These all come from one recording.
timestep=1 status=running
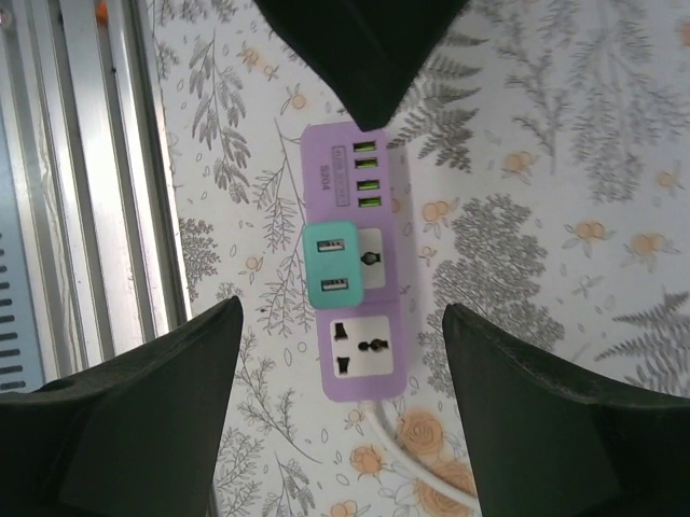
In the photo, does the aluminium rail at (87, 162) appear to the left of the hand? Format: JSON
{"estimate": true}

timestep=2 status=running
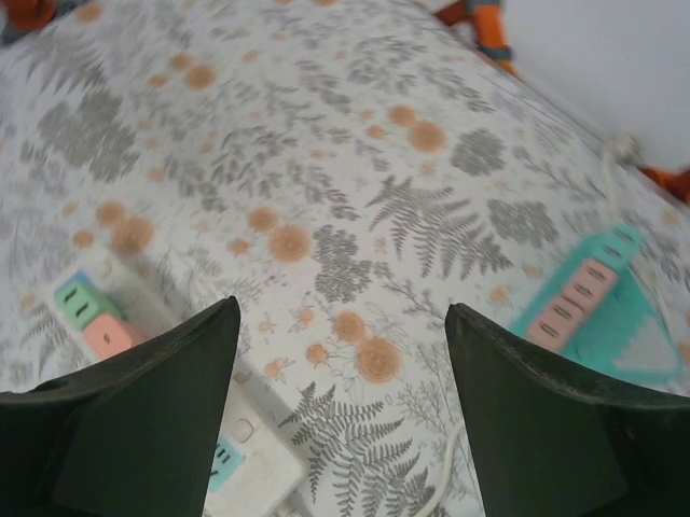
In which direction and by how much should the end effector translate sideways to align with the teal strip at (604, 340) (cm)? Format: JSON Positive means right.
{"right_cm": 21.1}

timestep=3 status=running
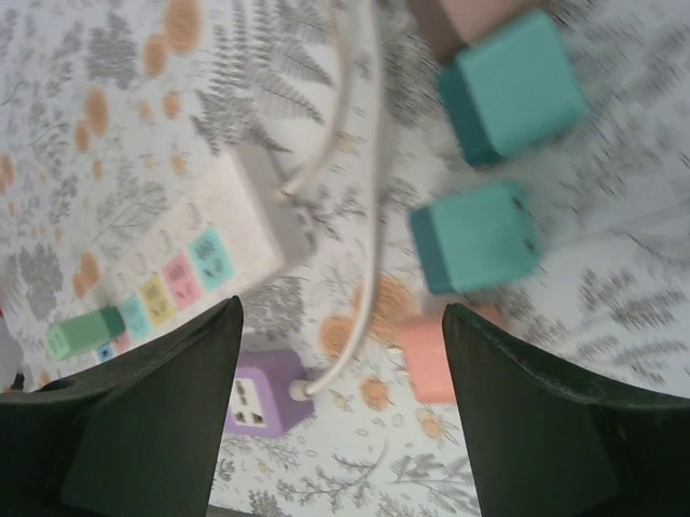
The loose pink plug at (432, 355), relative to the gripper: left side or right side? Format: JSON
{"estimate": "right"}

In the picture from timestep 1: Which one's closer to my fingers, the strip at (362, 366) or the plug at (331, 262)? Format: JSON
{"estimate": "plug"}

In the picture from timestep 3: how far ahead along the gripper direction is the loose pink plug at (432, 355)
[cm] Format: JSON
{"estimate_cm": 0.9}

